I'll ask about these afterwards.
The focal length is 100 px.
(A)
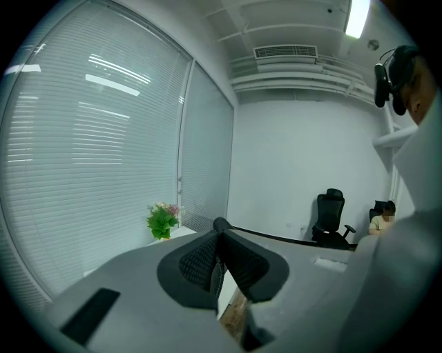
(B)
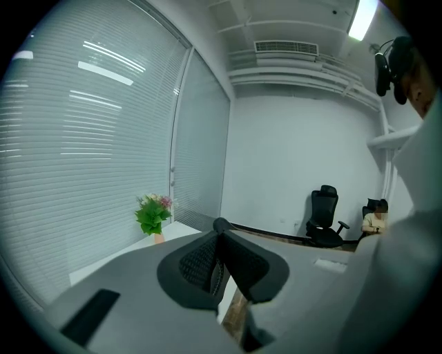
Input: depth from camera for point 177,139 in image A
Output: Around 2.5 ft.
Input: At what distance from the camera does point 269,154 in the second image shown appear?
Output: Around 5.4 ft.
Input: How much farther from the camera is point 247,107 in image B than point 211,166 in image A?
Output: 1.4 ft.
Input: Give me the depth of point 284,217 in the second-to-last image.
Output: Around 5.4 ft.
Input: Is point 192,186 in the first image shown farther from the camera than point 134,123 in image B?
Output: Yes.
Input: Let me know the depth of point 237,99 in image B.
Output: Around 5.7 ft.
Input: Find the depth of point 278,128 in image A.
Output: Around 5.2 ft.
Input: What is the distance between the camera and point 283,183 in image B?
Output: Around 5.3 ft.
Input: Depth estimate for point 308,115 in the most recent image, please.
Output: Around 4.5 ft.
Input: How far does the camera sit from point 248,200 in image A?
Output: Around 6.1 ft.
